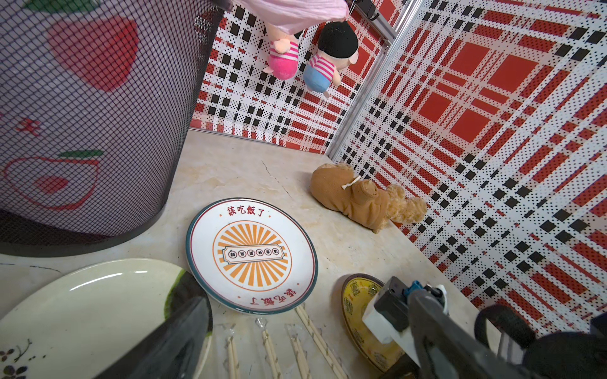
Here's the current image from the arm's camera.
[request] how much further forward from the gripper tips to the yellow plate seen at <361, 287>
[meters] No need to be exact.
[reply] 0.20 m.
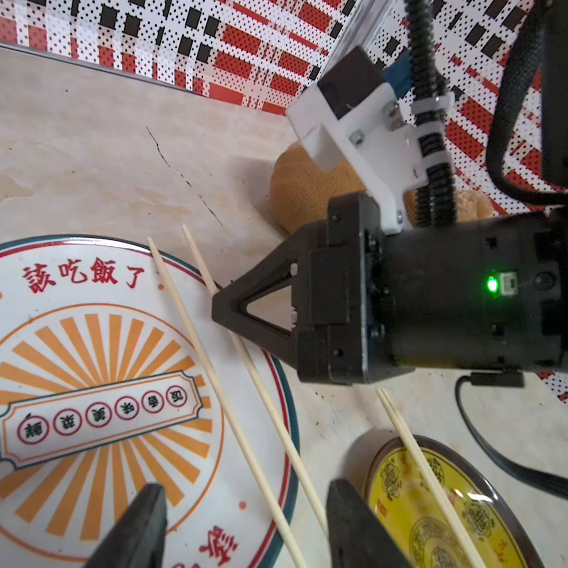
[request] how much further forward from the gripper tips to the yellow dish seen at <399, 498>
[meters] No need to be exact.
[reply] 0.09 m.
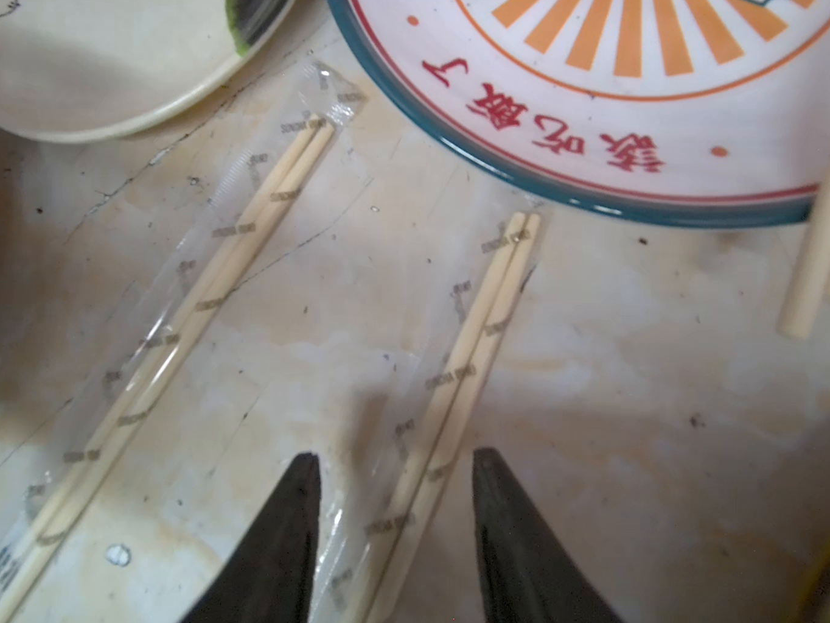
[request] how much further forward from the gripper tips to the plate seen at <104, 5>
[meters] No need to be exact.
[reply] 0.12 m.
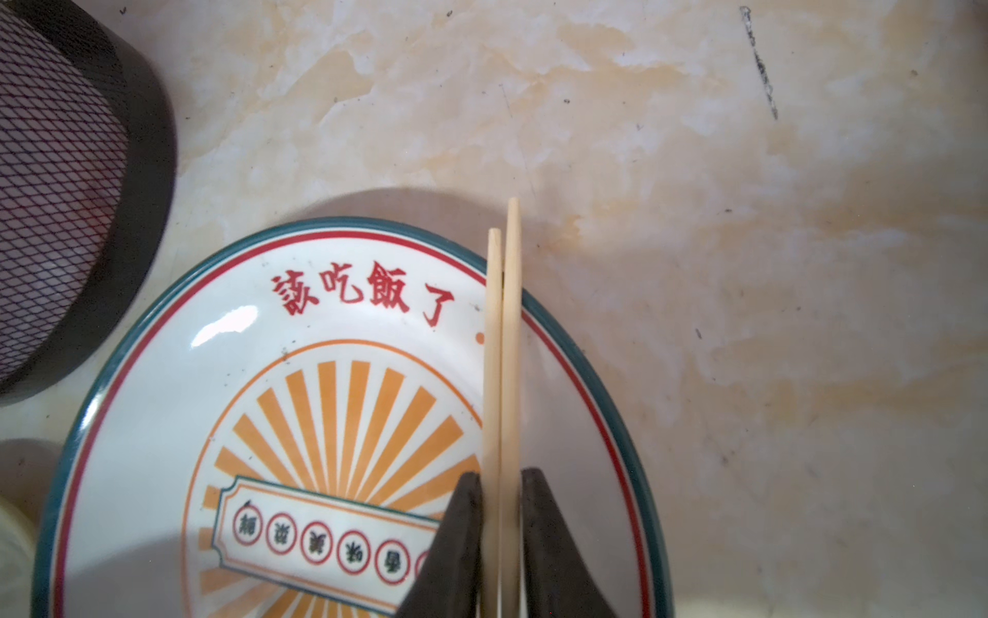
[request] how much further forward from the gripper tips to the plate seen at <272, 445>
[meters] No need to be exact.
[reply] 0.03 m.
